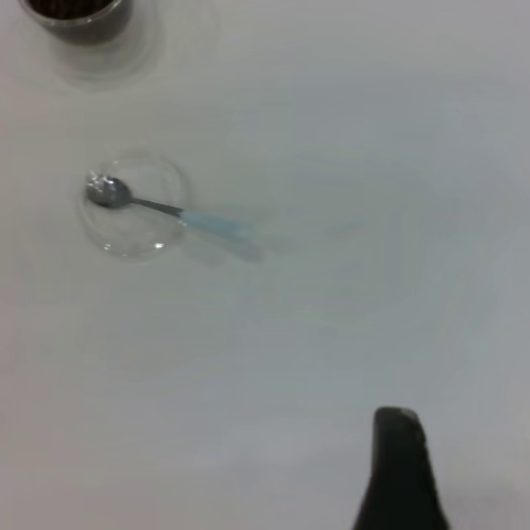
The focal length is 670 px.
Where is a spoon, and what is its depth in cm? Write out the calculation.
Location: (107, 192)
Edges: (86, 185), (252, 233)
Size in pixels = sqrt((252 - 86)**2 + (233 - 185)**2) = 173 px
True size ~ 13.3 cm
Distance = focal length * true size / size in pixels = 670 * 13.3 / 173 = 51.5 cm
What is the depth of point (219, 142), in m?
0.534
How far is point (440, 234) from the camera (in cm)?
49.8
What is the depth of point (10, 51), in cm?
57.4
